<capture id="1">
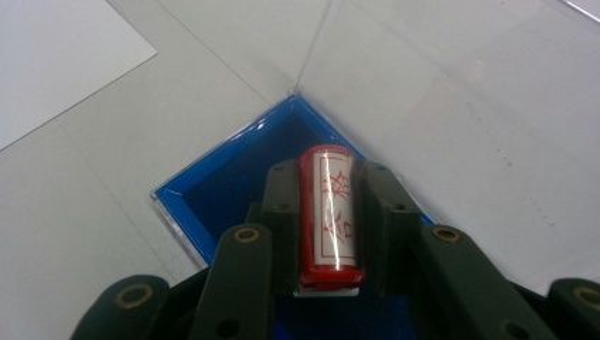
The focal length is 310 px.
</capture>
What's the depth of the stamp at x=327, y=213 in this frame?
Somewhere near 9 centimeters.
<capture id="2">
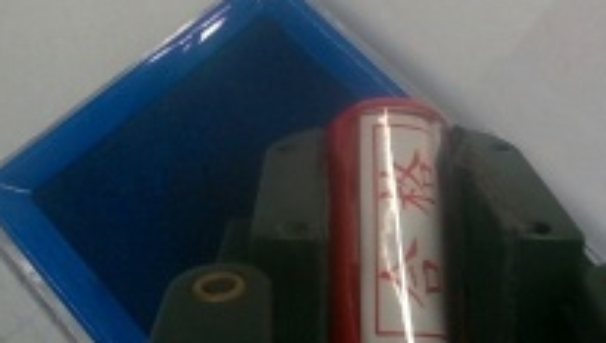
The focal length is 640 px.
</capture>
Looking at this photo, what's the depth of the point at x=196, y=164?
The depth is 14 centimeters.
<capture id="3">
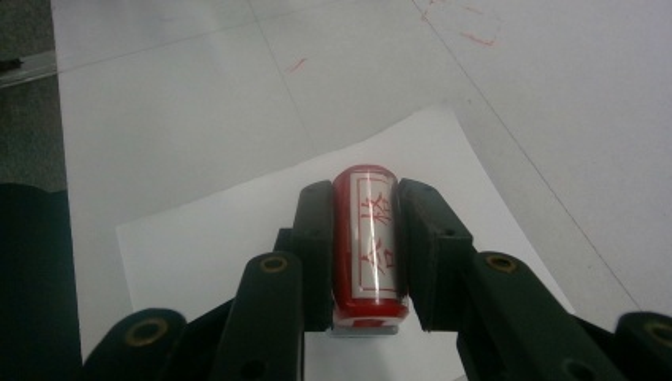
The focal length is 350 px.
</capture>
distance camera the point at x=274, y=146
16 centimeters from the camera.
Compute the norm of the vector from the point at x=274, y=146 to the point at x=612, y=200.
Best guess: 15 centimeters.
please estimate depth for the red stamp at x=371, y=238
Around 9 centimeters.
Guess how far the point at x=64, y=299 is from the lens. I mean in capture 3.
I'd estimate 19 centimeters.
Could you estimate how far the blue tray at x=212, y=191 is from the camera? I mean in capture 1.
13 centimeters, roughly.
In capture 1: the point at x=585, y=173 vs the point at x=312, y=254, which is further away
That would be the point at x=585, y=173.
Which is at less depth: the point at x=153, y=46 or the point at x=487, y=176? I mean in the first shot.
That's the point at x=487, y=176.
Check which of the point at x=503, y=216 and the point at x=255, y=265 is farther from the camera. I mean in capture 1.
It's the point at x=503, y=216.
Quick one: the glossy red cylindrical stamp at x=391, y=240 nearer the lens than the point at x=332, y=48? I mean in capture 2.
yes
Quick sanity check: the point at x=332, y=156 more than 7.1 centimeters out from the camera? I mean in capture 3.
yes
